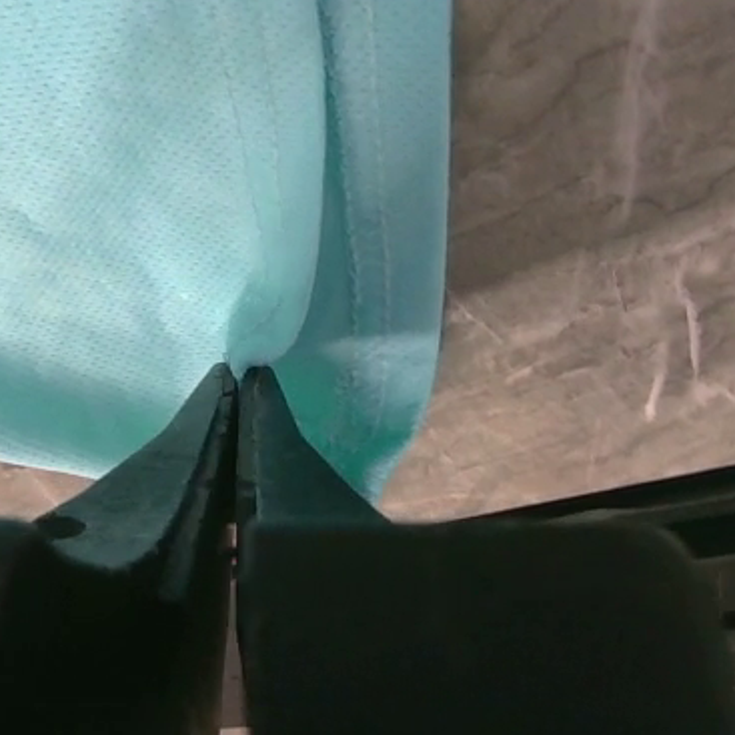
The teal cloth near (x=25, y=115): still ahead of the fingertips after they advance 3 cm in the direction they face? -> no
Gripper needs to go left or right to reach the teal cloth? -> left
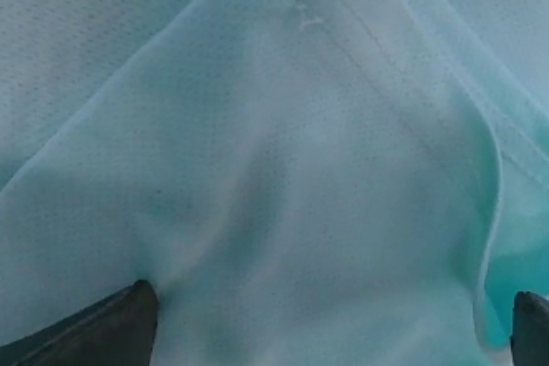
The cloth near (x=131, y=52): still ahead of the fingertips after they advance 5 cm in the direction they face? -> no
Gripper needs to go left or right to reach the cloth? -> left
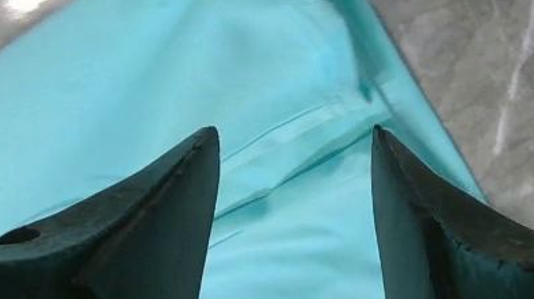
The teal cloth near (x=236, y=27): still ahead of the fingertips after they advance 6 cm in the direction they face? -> yes
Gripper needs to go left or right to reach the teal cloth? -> left
